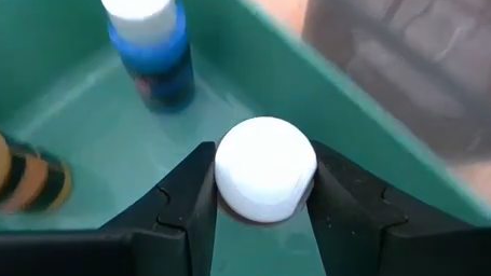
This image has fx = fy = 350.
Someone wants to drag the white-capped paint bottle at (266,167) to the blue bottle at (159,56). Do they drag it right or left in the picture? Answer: left
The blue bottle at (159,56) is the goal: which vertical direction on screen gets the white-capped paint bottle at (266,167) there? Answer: up
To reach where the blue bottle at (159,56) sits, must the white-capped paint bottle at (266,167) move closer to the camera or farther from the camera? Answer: farther
